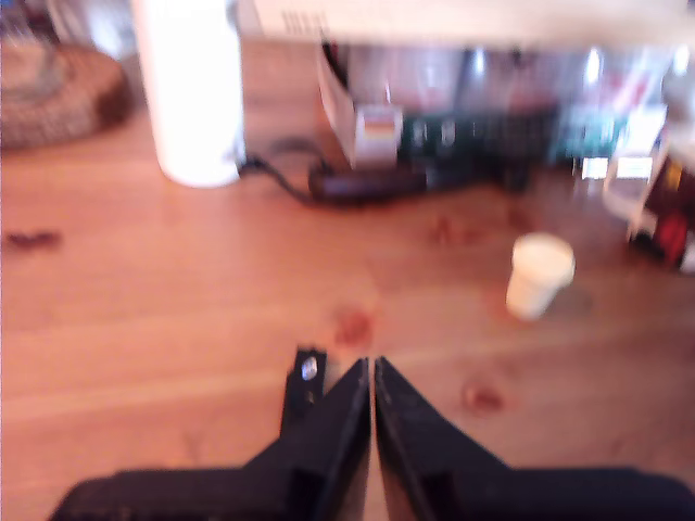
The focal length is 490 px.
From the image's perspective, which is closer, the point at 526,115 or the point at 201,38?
the point at 201,38

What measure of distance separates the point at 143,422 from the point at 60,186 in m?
0.240

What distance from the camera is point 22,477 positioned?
0.221 metres

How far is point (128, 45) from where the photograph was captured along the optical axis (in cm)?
61.8

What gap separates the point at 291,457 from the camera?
8.3cm

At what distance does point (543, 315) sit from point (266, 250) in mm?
198

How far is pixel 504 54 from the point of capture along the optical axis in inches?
16.30

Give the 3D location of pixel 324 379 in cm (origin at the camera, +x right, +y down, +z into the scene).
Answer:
(-2.0, 6.0, 27.2)

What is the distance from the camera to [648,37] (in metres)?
0.389

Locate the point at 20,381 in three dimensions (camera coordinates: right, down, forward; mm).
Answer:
(-178, 58, 258)

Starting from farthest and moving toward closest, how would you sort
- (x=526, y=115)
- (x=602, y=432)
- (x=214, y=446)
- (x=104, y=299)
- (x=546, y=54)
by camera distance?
1. (x=526, y=115)
2. (x=546, y=54)
3. (x=104, y=299)
4. (x=602, y=432)
5. (x=214, y=446)

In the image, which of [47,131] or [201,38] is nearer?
[201,38]

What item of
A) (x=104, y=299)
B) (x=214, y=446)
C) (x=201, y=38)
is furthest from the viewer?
(x=201, y=38)

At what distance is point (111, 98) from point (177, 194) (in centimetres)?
16.0

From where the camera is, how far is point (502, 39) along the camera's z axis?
0.370 metres

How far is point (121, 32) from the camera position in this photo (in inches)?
23.94

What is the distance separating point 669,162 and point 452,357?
22.0cm

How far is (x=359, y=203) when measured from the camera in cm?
41.0

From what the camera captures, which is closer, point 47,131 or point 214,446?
point 214,446

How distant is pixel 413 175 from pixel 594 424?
236mm

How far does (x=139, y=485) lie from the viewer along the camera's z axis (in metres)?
0.057

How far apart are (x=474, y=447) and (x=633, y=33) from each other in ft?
1.369

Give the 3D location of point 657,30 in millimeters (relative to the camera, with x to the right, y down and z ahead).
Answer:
(234, -189, 387)
